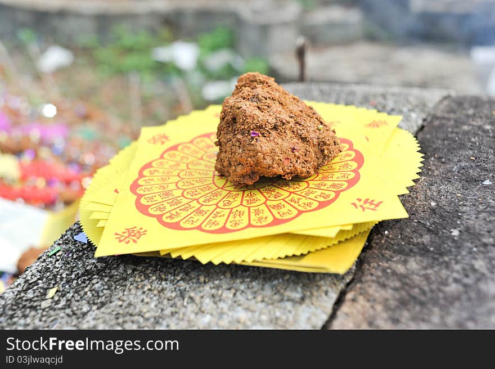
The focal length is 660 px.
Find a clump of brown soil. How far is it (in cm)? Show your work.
Pixel: (270, 133)
Opposite edges: (220, 120), (337, 153)
Size in pixels = √((337 - 220)² + (153 - 120)²) = 122 px
Physical size ≈ 8.7 cm
Distance = focal length × physical size / size in pixels = 660 × 8.7 / 122 = 47.1 cm
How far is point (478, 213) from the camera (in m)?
0.45
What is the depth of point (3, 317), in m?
0.42
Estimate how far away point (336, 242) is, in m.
0.42
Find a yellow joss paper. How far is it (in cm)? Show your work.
Pixel: (256, 210)
Opposite edges: (85, 205), (405, 153)
Size in pixels = √((405 - 85)² + (205 - 153)²) = 324 px
Physical size ≈ 22.5 cm
Distance = focal length × physical size / size in pixels = 660 × 22.5 / 324 = 45.8 cm
